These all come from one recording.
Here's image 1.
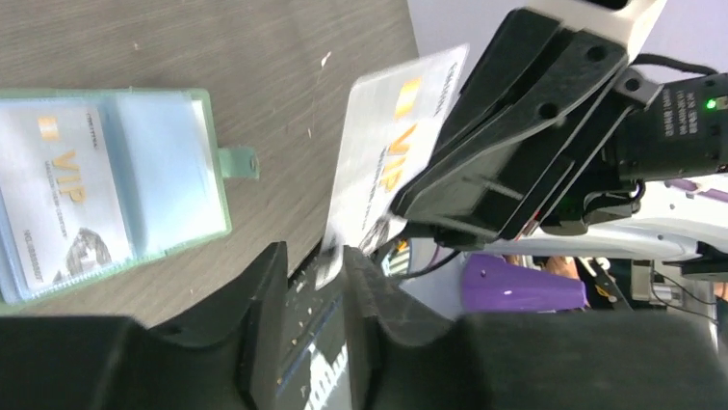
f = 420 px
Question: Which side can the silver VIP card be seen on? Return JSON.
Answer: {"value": "left"}

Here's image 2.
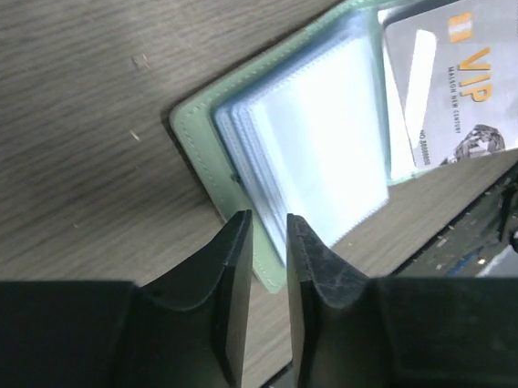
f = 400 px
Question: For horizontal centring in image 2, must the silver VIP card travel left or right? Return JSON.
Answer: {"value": "left"}

